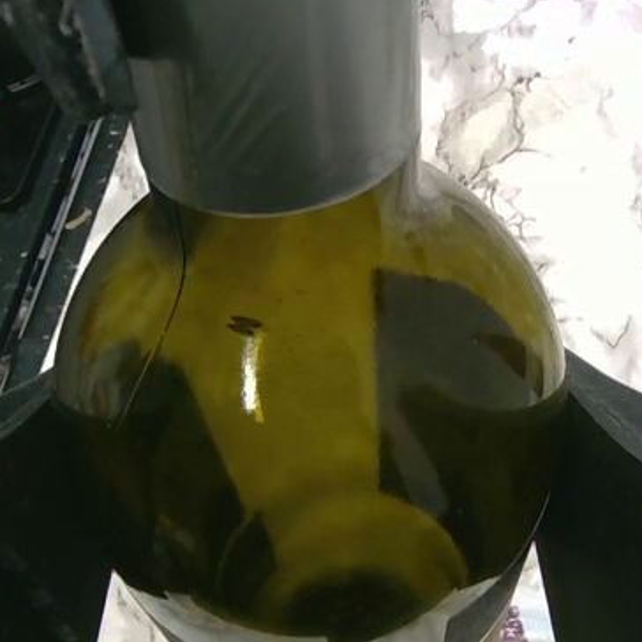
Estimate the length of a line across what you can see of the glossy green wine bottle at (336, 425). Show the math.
Actual size ≈ 6.4 cm
Endpoints: (88, 458), (565, 396)
Size in the image = √((565 - 88)² + (458 - 396)²) = 481 px
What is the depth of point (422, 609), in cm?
8.2
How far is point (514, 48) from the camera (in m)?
0.39
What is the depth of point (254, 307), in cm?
7.3
